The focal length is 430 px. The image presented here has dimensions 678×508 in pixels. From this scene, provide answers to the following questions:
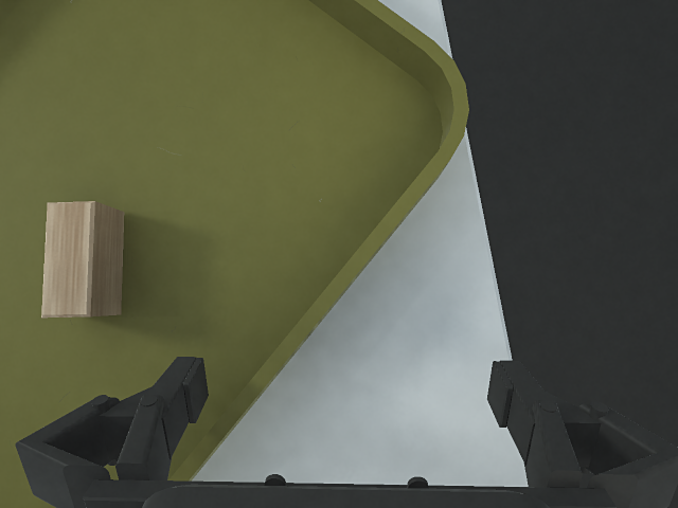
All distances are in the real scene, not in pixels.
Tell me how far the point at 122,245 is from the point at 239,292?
0.180 ft

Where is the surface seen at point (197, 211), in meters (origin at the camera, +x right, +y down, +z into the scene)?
(-0.061, -0.019, 0.184)

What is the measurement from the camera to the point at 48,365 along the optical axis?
0.18 metres

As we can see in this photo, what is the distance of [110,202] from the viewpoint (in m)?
0.19

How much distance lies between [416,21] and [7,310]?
0.722 feet

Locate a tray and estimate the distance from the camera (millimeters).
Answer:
[203,188], 185 millimeters

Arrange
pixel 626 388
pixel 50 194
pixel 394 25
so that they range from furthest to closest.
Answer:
pixel 626 388 → pixel 50 194 → pixel 394 25

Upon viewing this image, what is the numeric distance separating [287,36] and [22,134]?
0.13 m

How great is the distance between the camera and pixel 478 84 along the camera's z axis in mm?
864

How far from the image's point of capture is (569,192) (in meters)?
0.83

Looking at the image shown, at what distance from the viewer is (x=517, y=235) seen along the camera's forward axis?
82.8cm

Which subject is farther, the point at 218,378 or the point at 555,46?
the point at 555,46

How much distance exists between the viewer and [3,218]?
7.40 inches

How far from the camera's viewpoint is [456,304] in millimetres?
178

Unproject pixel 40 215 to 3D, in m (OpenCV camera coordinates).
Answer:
(-0.131, -0.017, 0.187)

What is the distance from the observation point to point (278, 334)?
0.582 feet

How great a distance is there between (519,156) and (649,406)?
52.5 cm

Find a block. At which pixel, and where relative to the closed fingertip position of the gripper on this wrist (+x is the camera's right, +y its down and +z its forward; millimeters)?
(83, 260), offset (-99, -43, 4)

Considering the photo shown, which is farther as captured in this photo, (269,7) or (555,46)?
(555,46)
